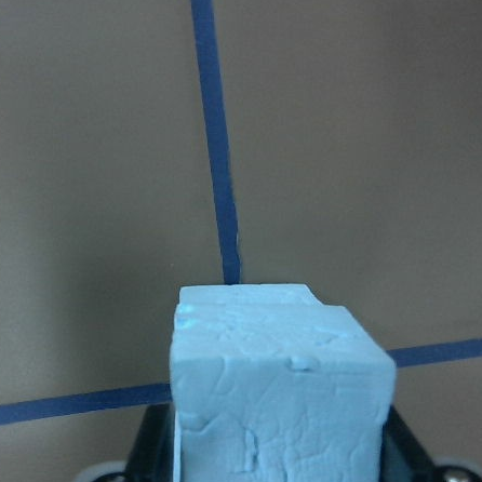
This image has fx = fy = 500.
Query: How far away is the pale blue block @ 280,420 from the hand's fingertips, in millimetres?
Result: The gap is 19 millimetres.
